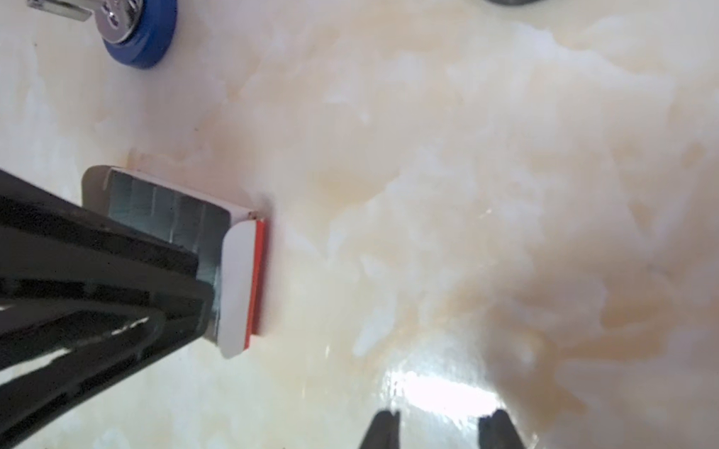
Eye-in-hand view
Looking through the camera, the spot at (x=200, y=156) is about 17.4cm away.
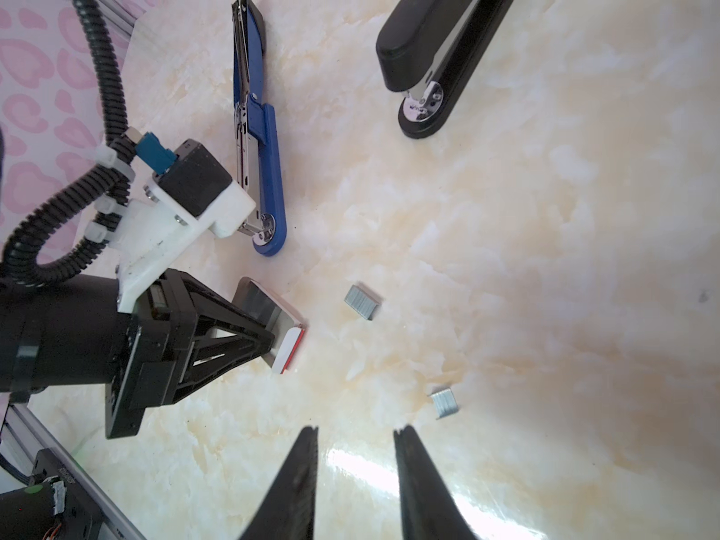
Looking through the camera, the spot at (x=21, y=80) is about 53.2cm away.
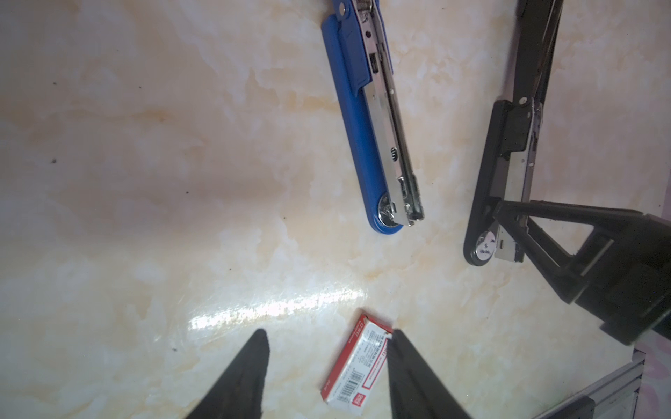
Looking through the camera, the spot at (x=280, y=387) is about 18.0cm away.
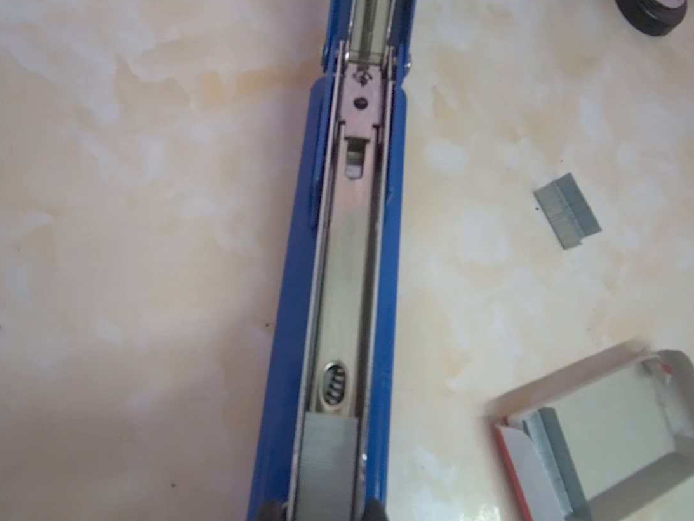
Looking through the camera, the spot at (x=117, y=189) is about 12.2cm away.
